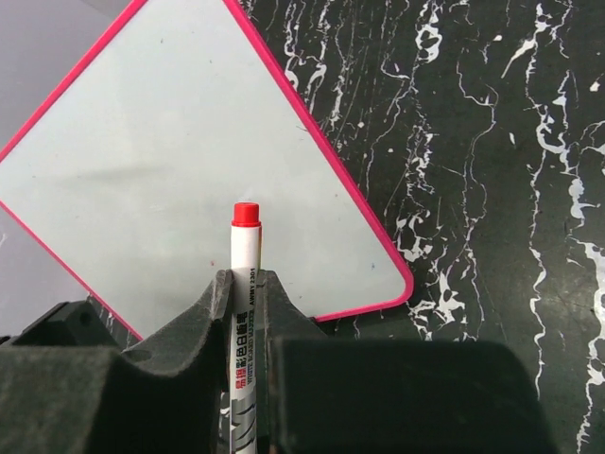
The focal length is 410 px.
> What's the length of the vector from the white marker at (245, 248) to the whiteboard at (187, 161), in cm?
Around 18.1 cm.
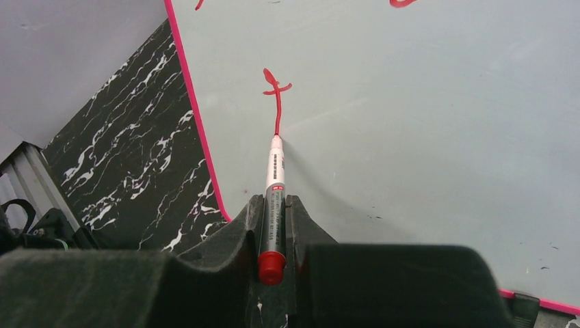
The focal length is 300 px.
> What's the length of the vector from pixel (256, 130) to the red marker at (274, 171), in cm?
Around 6.8 cm.
